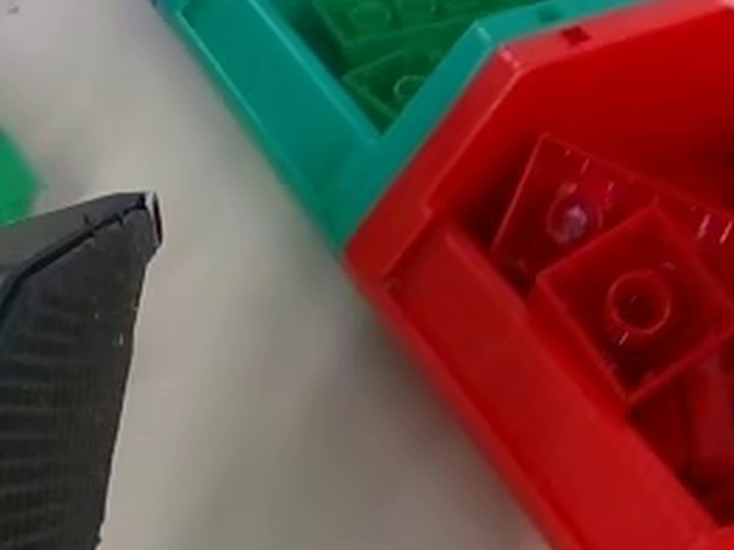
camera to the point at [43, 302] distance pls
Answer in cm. Approx. 8.0 centimeters.
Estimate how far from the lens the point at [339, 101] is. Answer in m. Approx. 0.274 meters.
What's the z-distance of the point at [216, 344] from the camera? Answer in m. Approx. 0.277 meters.
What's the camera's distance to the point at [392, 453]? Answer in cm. Approx. 25.8 centimeters.
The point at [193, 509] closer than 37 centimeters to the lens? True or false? True.
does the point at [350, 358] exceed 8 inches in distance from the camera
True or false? True.
